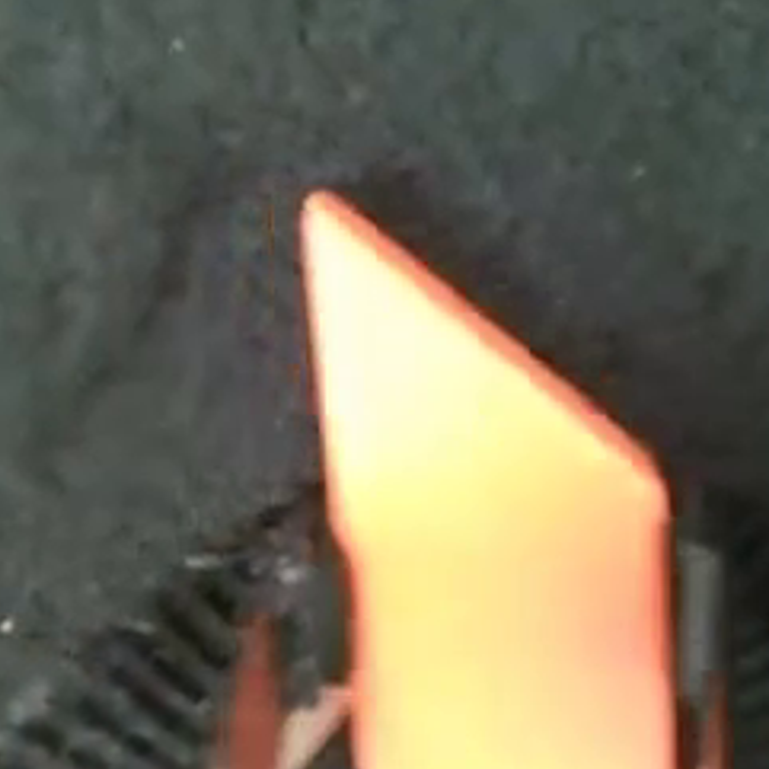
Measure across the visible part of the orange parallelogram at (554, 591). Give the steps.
Real span: about 2.6 cm
Edges: (356, 612), (667, 580)
Span in pixels = sqrt((667 - 356)^2 + (612 - 580)^2) = 313 px
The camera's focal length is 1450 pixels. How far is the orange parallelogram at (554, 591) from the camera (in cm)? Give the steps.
Distance = focal length * real span / span in pixels = 1450 * 2.6 / 313 = 12.0 cm
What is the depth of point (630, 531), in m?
0.111
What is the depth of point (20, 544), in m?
0.121
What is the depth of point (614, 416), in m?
0.116
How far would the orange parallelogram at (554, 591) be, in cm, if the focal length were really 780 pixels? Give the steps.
Distance = focal length * real span / span in pixels = 780 * 2.6 / 313 = 6.5 cm
